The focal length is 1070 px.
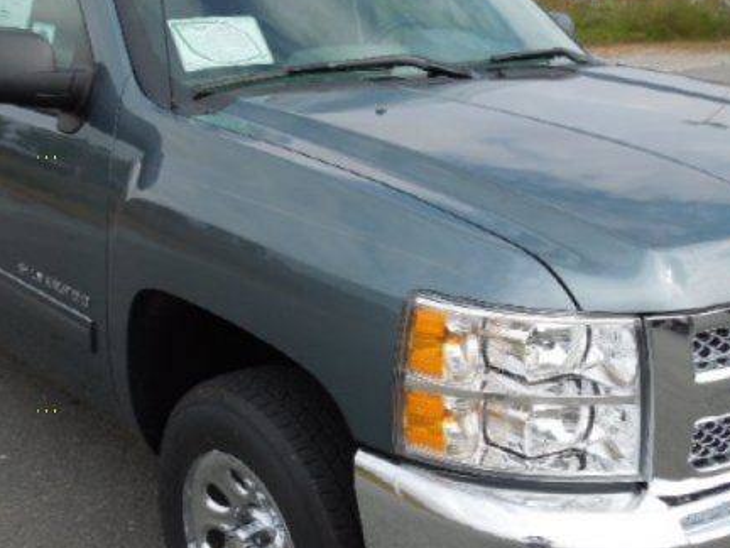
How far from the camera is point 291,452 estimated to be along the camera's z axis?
2.12 metres

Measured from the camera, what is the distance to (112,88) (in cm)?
270

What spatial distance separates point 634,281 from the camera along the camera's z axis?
1.79 m

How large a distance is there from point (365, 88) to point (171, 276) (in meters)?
0.75

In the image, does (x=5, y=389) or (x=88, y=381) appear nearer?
(x=88, y=381)

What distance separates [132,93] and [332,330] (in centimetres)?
99

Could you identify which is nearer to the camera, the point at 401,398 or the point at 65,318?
the point at 401,398

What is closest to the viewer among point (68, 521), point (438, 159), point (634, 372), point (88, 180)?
point (634, 372)

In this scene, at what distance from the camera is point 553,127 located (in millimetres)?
2476

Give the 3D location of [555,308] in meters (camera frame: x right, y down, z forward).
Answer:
(0.31, 0.06, 1.77)

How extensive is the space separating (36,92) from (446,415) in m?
1.42

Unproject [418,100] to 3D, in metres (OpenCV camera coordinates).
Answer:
(0.13, -0.43, 2.70)

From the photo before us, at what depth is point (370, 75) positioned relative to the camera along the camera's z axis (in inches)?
115

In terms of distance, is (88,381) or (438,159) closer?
(438,159)

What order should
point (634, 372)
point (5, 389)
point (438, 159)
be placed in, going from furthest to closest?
point (5, 389)
point (438, 159)
point (634, 372)

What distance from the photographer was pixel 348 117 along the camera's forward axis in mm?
2493

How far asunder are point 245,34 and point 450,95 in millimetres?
575

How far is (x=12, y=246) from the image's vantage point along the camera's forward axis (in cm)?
311

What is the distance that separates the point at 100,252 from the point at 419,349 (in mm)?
1141

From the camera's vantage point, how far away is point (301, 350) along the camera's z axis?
82.1 inches

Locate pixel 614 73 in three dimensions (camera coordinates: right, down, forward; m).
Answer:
(0.76, -0.61, 3.28)

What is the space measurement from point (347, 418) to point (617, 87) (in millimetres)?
1496

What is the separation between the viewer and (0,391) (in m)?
4.30
